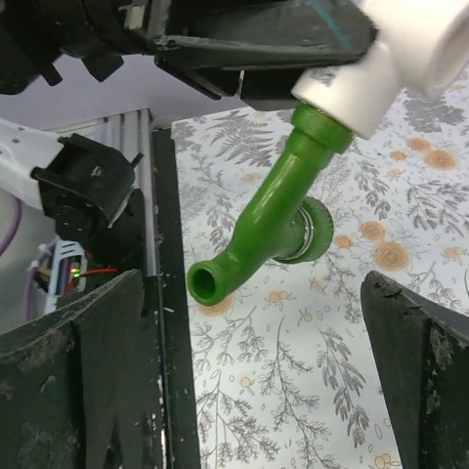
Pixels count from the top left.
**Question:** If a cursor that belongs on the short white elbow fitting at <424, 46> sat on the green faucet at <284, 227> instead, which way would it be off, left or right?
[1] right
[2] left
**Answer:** 2

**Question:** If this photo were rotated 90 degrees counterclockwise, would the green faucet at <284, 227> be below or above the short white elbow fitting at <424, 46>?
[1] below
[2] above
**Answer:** 1

